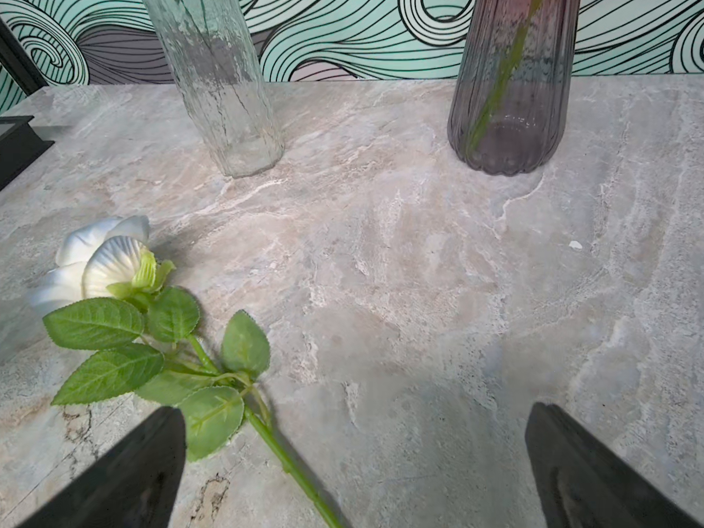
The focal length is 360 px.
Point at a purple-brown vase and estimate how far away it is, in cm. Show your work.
Position in the image: (509, 102)
Edge pixels: (469, 31), (574, 45)
Size in the image = √((574 - 469)² + (45 - 31)²) = 106 px
True size ≈ 7.7 cm
Distance from the camera = focal length × true size / size in the image = 360 × 7.7 / 106 = 26.2 cm
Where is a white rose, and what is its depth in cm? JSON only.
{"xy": [101, 252], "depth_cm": 25.2}
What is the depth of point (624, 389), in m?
0.206
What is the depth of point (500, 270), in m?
0.264
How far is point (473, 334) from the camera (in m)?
0.236
